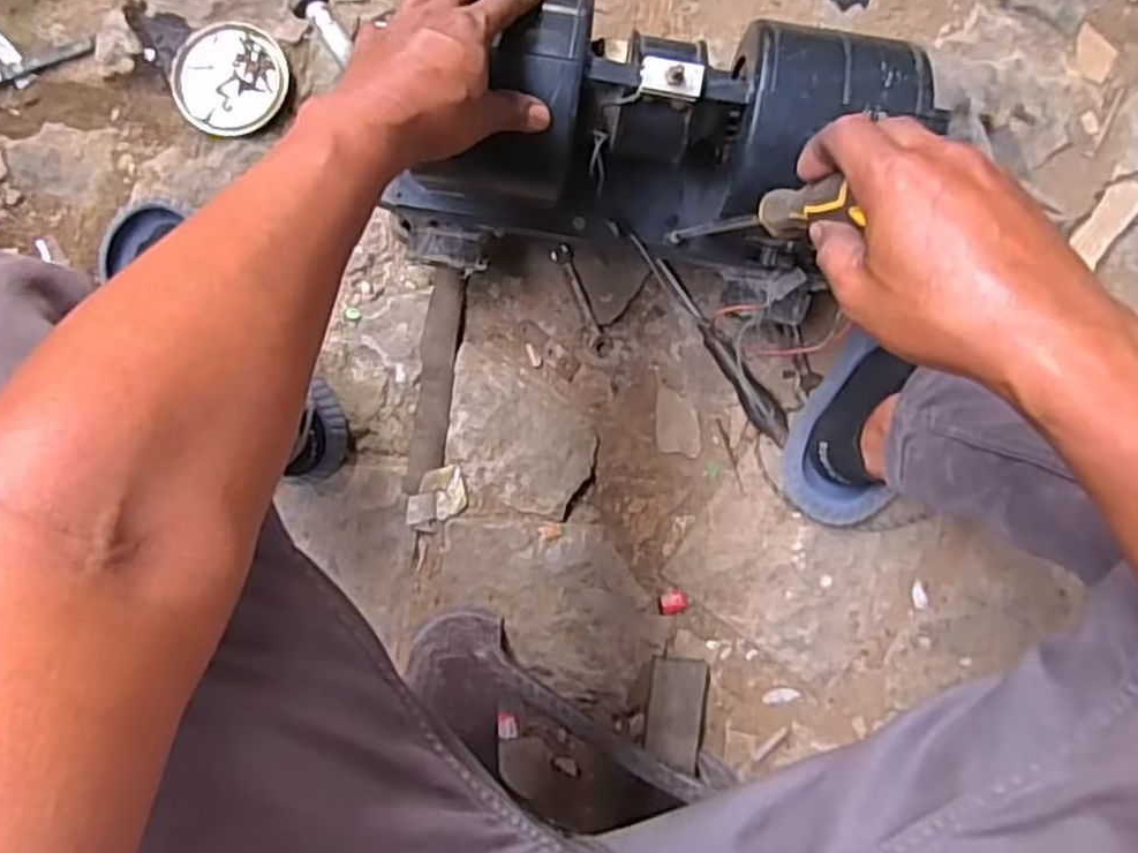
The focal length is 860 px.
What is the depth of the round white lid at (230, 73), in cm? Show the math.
Endpoints: (168, 81), (292, 81)
True size ≈ 11.6 cm
Size in the image = 292 - 168 = 124 px
Distance from the camera = focal length * true size / size in the image = 860 * 11.6 / 124 = 80.5 cm
